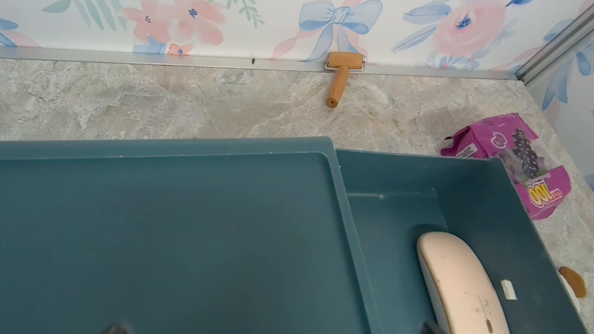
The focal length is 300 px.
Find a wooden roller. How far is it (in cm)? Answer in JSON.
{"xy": [341, 60], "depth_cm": 53.9}
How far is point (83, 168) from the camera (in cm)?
14.3
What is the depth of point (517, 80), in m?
0.662
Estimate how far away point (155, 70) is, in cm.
45.4
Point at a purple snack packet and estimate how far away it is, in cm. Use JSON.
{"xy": [499, 136], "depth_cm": 45.9}
